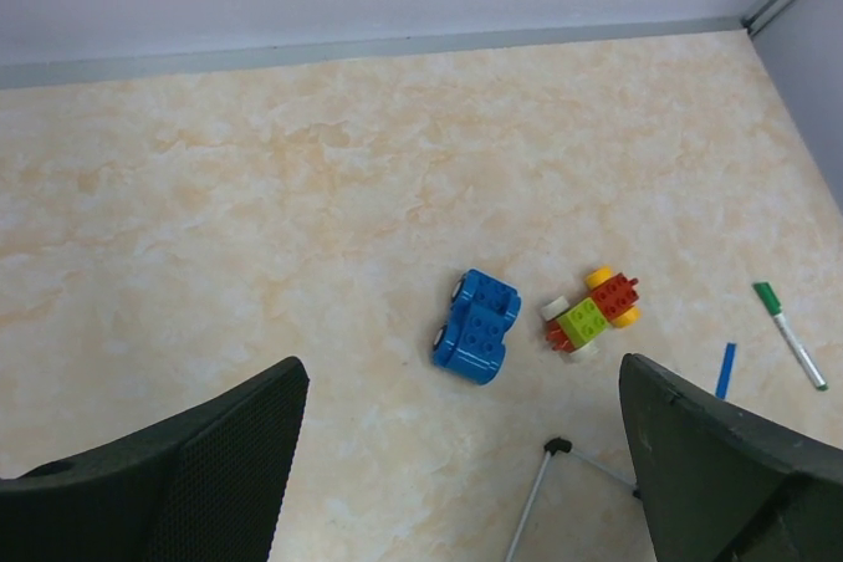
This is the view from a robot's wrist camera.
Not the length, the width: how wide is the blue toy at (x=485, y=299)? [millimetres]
49 millimetres wide.

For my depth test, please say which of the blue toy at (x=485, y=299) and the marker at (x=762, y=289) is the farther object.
It would be the marker.

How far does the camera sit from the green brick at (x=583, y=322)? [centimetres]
Its depth is about 47.7 centimetres.

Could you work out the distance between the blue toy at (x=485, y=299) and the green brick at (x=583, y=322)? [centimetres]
Somewhere around 9.0 centimetres.

